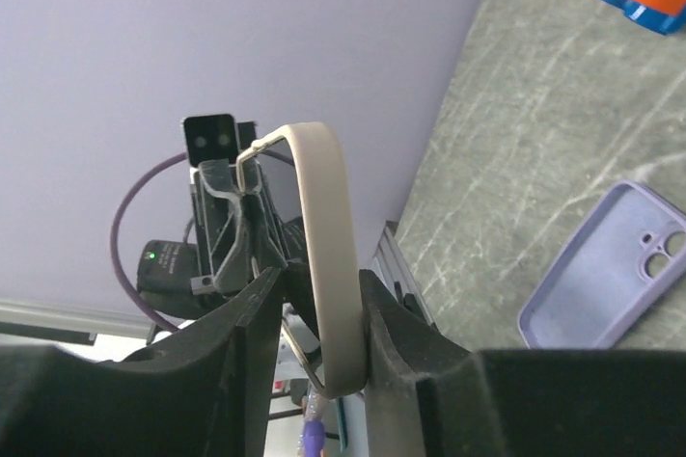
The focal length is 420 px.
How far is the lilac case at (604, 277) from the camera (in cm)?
30.8
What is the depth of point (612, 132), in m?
0.317
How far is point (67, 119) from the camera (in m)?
0.633
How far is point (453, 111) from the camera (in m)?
0.598
